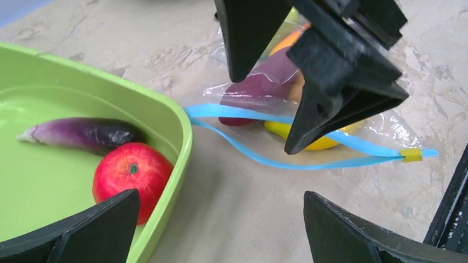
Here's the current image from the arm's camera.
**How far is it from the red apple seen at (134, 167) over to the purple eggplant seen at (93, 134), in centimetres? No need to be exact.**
Roughly 10 centimetres.

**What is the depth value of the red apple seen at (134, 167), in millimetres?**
Roughly 237 millimetres.

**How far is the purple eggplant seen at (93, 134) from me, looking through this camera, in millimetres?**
Roughly 297 millimetres.

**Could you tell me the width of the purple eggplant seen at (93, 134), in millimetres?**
Roughly 36 millimetres.

